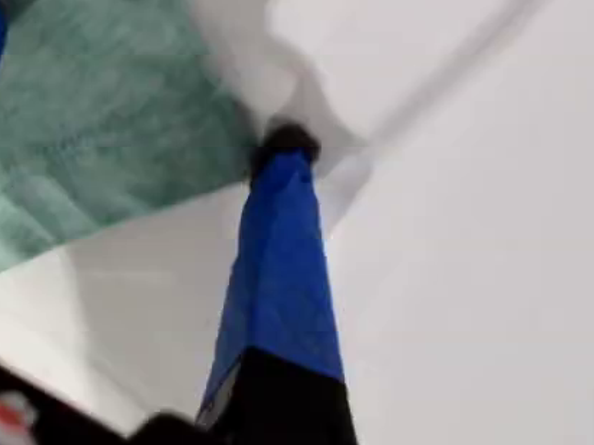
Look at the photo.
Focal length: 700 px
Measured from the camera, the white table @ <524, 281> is 16 centimetres away.
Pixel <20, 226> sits 17 centimetres from the camera.
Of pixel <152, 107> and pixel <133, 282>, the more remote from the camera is pixel <133, 282>.
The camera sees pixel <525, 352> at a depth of 17 centimetres.
